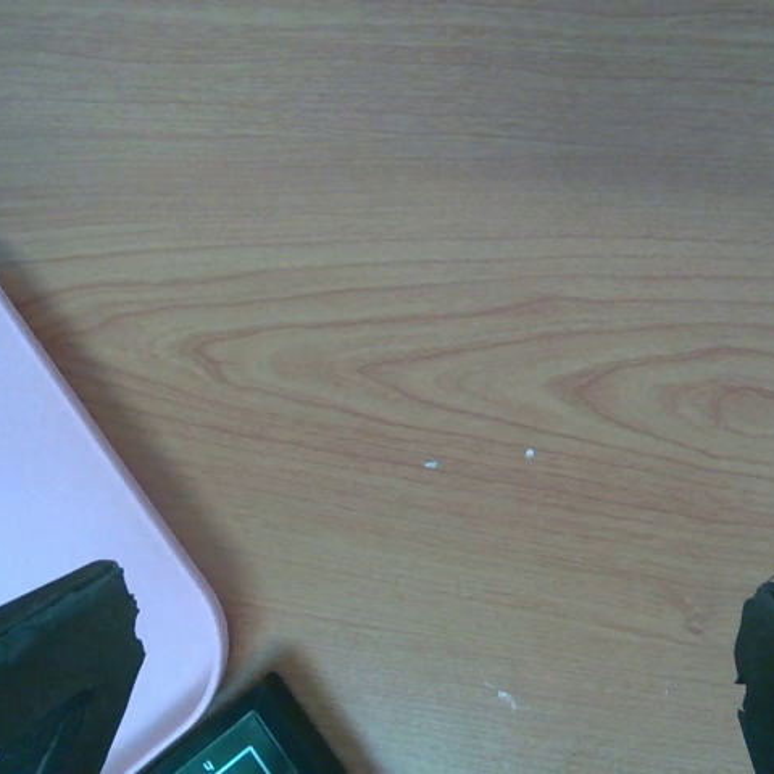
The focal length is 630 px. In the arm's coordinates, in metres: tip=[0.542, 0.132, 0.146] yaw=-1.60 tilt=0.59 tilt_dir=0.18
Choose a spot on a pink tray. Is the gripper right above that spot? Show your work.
Pink tray: at (26, 495)
Spot straight below the gripper: (496, 529)
Offset right in the image ≈ -0.185 m
Offset up in the image ≈ 0.009 m
Image right, in the arm's axes = (cos(yaw), sin(yaw)) = (cos(-1.60), sin(-1.60)) = (-0.029, -1.000)
Image up, in the arm's axes = (-sin(yaw), cos(yaw)) = (1.000, -0.029)
Move = offset right × image right + offset up × image up = -0.185 × (-0.029, -1.000) + 0.009 × (1.000, -0.029) = (0.014, 0.185) m
Goal = tip + move = (0.542, 0.132) + (0.014, 0.185) = (0.556, 0.317) m
Length of the move = √(0.014² + 0.185²) = 0.186 m
Lined up (within 0.02 m)? 0.186 ≥ 0.02, so no
